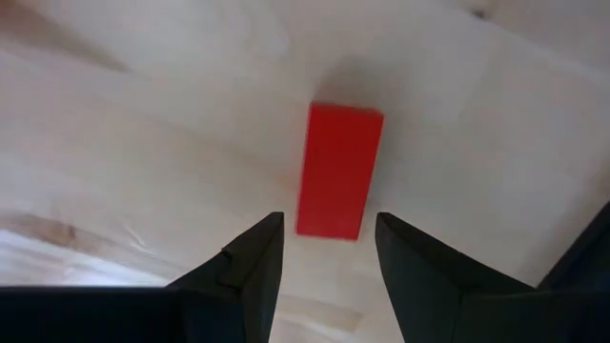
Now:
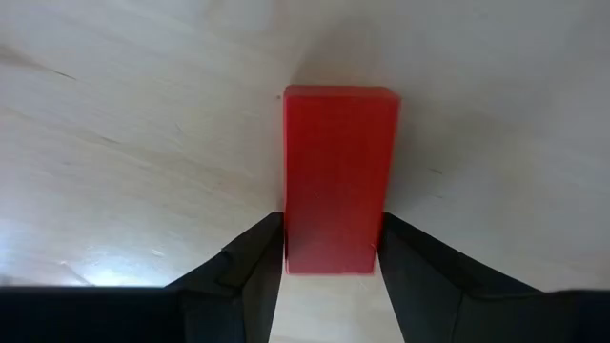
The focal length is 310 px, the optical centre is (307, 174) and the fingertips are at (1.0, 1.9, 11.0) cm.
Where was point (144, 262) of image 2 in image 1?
[188, 219]
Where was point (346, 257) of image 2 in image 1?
[339, 227]
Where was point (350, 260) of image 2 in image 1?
[342, 229]
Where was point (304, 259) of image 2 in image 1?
[308, 225]
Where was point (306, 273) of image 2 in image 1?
[309, 235]
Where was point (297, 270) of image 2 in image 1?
[302, 232]
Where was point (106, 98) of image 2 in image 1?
[178, 98]
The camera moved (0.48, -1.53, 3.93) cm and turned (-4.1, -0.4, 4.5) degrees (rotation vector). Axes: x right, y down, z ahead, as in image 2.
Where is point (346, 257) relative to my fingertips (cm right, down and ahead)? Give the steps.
Match in image 1: (339, 227)
Lens distortion: small
With the camera's turn undone = (339, 227) rotated by (4.1, 0.4, -4.5) degrees = (344, 202)
Disparity in y = 202 − 257 = -55 px
Pixels from centre = 202 − 174 = 28 px
Depth = (focal length × move down − pixels from centre × move ahead) / disparity = (310 × (-1.53) − 28 × 3.93) / (-55) = (-474.3 − 110.04) / (-55) = -584.34 / (-55) = 10.6 cm
Right of the camera = (x − centre x) × depth / focal length = (346 − 307) × 10.6 / 310 = 1.3 cm
Down from the camera = (y − centre y) × depth / focal length = (257 − 174) × 10.6 / 310 = 2.8 cm
Offset = (right, down, depth) − fingertips = (1.3, 2.8, 10.6) − (1.0, 1.9, 11.0) = (0.3, 0.9, -0.4) cm
Between the fingers? yes
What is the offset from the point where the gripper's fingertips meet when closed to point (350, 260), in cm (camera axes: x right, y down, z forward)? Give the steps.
Match in image 1: (342, 229)
Lens distortion: small
With the camera's turn undone = (342, 229) rotated by (4.1, 0.4, -4.5) degrees = (347, 203)
Disparity in y = 203 − 260 = -57 px
Pixels from centre = 203 − 174 = 29 px
Depth = (focal length × move down − pixels from centre × move ahead) / disparity = (310 × (-1.53) − 29 × 3.93) / (-57) = (-474.3 − 113.97) / (-57) = -588.27 / (-57) = 10.3 cm
Right of the camera = (x − centre x) × depth / focal length = (350 − 307) × 10.3 / 310 = 1.4 cm
Down from the camera = (y − centre y) × depth / focal length = (260 − 174) × 10.3 / 310 = 2.9 cm
Offset = (right, down, depth) − fingertips = (1.4, 2.9, 10.3) − (1.0, 1.9, 11.0) = (0.4, 1.0, -0.7) cm
Between the fingers? yes
